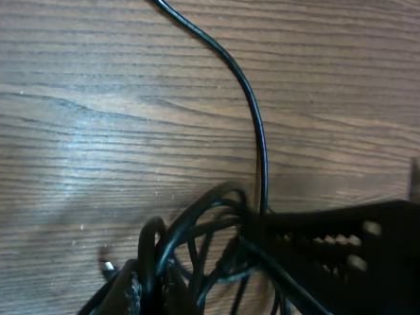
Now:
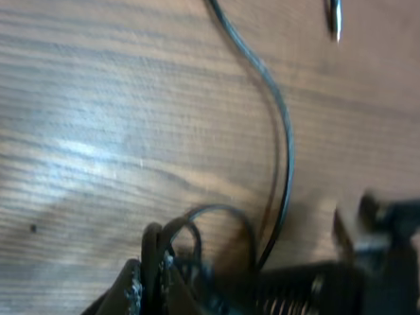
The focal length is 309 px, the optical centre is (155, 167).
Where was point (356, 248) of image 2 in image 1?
moved
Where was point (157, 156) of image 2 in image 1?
[41, 82]
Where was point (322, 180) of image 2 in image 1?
[263, 90]
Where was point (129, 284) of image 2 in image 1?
on the gripper
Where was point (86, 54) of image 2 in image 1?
out of view
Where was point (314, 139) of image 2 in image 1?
[246, 44]
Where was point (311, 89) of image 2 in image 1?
out of view
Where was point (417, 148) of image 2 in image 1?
[385, 42]
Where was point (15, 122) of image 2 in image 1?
out of view
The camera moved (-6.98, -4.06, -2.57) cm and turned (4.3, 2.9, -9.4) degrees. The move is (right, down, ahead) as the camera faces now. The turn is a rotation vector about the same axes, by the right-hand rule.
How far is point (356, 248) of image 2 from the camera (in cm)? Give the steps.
Same point in image 1: it moved, so can't triangulate
Depth: about 19.6 cm
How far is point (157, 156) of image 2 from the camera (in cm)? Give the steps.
Same point in image 1: (41, 82)
Lens distortion: small
With the camera's turn undone = (41, 82) rotated by (-4.3, -2.9, 9.4) degrees = (39, 86)
Disparity in x = 39 - 157 = -118 px
Pixels from centre = 39 - 155 = -116 px
Depth = (focal length * move right - pixels from centre * move ahead) / disparity = (309 * (-6.98) - (-116) * (-2.57)) / (-118) = (-2156.82 - 298.12) / (-118) = -2454.94 / (-118) = 20.8 cm
